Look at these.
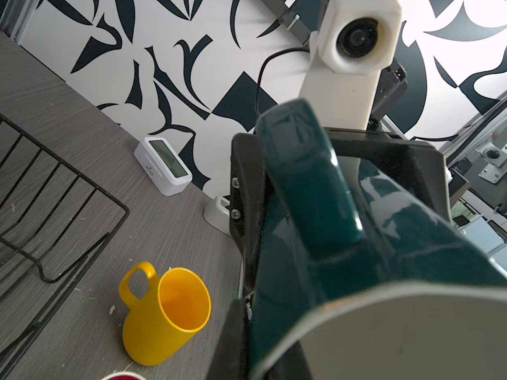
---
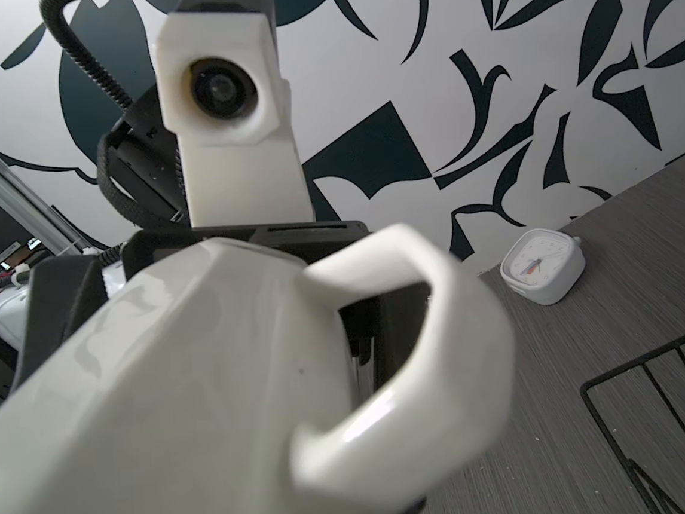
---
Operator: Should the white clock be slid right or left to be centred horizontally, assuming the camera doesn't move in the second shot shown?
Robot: Left
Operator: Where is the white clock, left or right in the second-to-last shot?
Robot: Left
